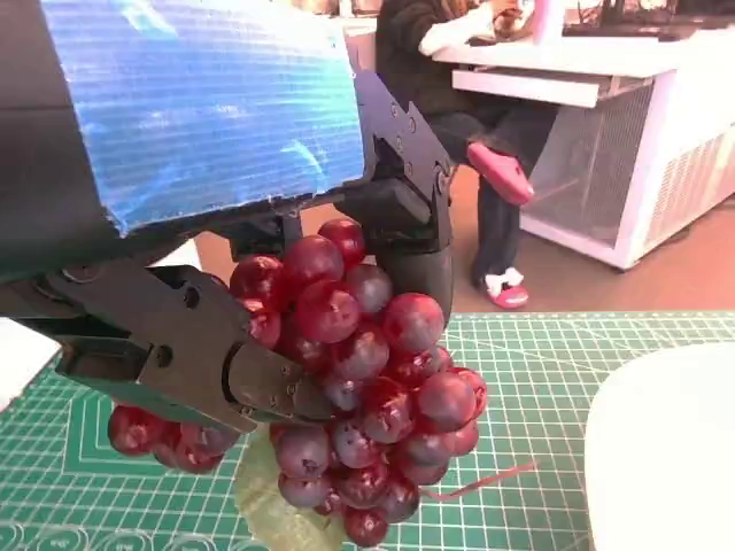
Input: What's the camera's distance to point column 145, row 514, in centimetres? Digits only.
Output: 22.2
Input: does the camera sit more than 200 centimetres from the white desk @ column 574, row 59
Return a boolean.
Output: False
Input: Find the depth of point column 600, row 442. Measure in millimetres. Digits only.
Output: 174
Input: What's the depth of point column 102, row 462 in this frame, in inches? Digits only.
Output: 9.9
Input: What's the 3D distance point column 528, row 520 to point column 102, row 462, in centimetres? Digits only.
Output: 22.9
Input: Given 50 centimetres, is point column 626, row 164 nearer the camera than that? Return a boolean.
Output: False
